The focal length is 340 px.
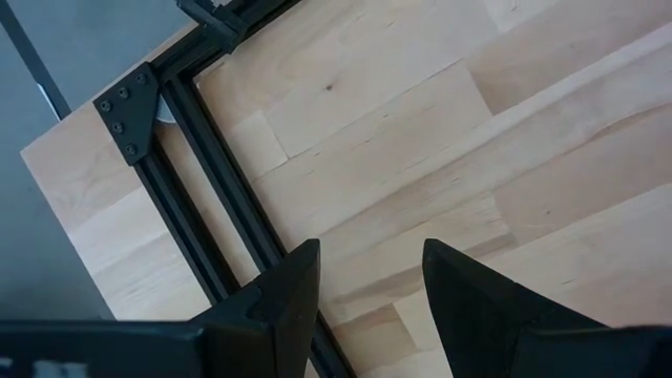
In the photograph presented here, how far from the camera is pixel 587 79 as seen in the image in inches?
8.92

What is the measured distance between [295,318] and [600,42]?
10.52 inches

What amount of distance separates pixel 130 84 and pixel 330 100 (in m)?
0.16

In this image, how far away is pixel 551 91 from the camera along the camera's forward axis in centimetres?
23.2

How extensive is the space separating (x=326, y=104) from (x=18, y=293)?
179.4 centimetres

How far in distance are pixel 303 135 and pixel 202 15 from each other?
0.365 ft

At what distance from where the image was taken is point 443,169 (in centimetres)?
25.3

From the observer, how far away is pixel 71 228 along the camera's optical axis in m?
0.32

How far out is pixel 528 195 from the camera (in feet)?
0.80

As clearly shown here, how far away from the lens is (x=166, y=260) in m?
0.31

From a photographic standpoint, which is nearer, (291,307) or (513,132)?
(291,307)

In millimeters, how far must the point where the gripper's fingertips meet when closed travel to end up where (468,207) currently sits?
167

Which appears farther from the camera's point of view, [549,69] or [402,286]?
[402,286]

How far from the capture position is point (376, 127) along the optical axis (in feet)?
0.85

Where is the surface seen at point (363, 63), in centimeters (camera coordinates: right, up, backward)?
(1.8, 9.6, -25.3)

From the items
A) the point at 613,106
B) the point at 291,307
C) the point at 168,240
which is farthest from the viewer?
the point at 168,240

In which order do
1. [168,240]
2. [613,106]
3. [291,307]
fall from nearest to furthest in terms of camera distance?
[291,307] < [613,106] < [168,240]

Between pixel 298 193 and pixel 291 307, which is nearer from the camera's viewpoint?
pixel 291 307

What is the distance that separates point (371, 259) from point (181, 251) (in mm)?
170

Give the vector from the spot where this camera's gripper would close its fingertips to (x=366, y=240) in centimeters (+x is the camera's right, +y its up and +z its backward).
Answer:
(1.2, -1.9, -16.2)

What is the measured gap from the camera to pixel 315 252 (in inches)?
3.76

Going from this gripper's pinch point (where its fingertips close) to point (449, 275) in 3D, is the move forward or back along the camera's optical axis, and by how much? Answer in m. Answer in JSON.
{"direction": "back", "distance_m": 0.025}

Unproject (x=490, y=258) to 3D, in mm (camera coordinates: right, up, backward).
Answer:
(114, -50, -255)

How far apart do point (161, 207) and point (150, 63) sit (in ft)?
0.38

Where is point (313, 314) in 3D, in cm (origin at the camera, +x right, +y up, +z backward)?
(-0.7, -3.3, -9.1)

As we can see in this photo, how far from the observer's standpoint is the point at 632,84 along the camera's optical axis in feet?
0.73

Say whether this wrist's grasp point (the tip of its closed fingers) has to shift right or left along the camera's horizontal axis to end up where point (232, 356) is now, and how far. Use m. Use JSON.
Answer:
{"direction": "left", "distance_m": 0.023}
